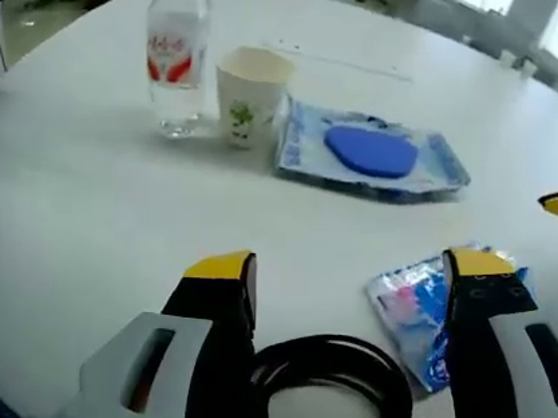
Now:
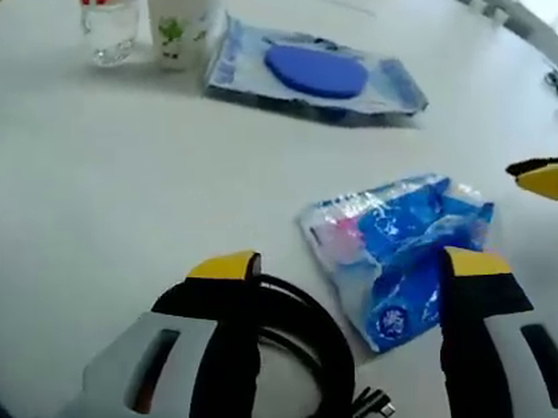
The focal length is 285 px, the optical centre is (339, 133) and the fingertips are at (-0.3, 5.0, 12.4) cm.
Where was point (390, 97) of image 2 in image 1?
[437, 174]
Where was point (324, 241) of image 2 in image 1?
[389, 306]
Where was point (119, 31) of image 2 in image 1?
[187, 106]
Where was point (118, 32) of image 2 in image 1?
[186, 107]
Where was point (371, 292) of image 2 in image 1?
[431, 347]
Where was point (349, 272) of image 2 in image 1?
[410, 331]
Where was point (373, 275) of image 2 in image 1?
[433, 334]
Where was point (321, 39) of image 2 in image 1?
[373, 117]
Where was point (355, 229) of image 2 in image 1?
[412, 295]
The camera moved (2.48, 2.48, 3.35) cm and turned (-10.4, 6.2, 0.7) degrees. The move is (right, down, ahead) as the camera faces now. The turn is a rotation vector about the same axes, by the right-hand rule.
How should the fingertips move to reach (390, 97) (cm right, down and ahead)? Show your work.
In image 1: (437, 174)
Lens distortion: too large to triangulate
Depth ≈ 29.4 cm
Right of the camera = (x - centre x) * depth / focal length = (390 - 339) * 29.4 / 285 = 5.3 cm
Down from the camera = (y - centre y) * depth / focal length = (97 - 133) * 29.4 / 285 = -3.7 cm
From the fingertips = (right, down, depth) - fingertips = (5.3, -3.7, 29.4) - (-0.3, 5.0, 12.4) = (5.6, -8.7, 17.0) cm
If I closed now, would that point be between the fingertips? no
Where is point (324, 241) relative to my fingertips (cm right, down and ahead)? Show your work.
In image 1: (389, 306)
Lens distortion: too large to triangulate
Depth ≈ 15.8 cm
Right of the camera ≈ -0.9 cm
Down from the camera ≈ 6.3 cm
From the fingertips = (right, down, depth) - fingertips = (-0.9, 6.3, 15.8) - (-0.3, 5.0, 12.4) = (-0.6, 1.3, 3.4) cm
If I closed now, would that point be between the fingertips? no
